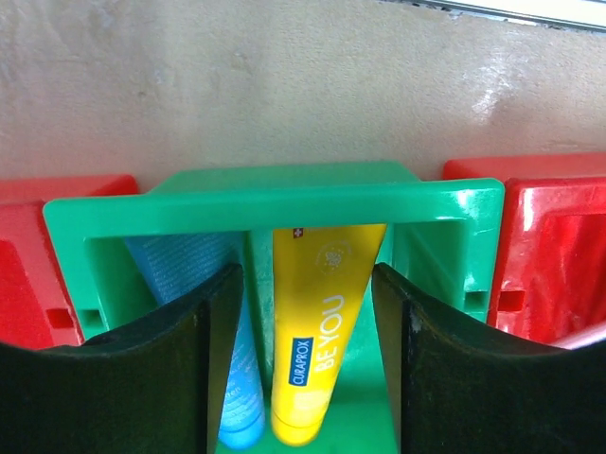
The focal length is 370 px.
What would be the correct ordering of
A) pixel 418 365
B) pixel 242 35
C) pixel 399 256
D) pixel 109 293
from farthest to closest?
pixel 399 256
pixel 242 35
pixel 109 293
pixel 418 365

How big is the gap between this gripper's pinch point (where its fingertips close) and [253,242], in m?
0.036

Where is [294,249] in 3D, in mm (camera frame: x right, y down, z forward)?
(-5, 5, 118)

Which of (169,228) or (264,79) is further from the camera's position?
(264,79)

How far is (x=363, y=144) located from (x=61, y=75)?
133 millimetres

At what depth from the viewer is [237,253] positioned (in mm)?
136

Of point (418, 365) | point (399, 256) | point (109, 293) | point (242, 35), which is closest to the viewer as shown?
point (418, 365)

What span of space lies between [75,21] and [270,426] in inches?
8.27

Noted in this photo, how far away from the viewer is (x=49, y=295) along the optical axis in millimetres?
114

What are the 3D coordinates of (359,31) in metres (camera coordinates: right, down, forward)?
(0.021, -0.082, 0.151)

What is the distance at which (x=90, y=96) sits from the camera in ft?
0.521

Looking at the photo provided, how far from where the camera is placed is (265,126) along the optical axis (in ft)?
0.539

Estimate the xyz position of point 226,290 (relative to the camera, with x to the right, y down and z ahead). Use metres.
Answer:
(-0.027, 0.019, 0.121)

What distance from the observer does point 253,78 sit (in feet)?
0.515

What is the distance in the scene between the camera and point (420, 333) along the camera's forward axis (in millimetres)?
85

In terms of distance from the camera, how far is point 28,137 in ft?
0.541

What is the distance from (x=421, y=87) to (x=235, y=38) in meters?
0.081

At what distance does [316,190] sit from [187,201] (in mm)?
33

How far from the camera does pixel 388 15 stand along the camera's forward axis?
0.150 metres

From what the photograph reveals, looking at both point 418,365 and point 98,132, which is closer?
point 418,365

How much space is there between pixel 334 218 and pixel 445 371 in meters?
0.046

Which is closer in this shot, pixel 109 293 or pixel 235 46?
pixel 109 293

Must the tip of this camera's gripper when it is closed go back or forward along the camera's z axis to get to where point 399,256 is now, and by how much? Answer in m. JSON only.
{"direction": "forward", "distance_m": 0.025}

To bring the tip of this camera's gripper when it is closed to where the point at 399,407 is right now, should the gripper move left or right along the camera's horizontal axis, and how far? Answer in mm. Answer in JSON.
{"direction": "right", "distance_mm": 27}

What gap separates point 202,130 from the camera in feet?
0.540

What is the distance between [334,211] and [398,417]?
64 mm

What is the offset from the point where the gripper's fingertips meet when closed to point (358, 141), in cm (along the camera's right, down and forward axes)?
(2.3, -5.6, 1.7)
